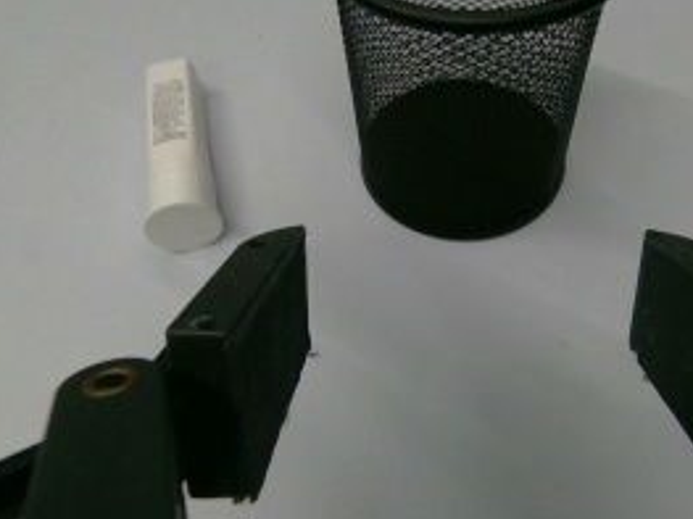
- the white tube at pixel column 185, row 217 observed depth: 0.20 meters
- true width of the white tube at pixel column 185, row 217: 0.02 meters
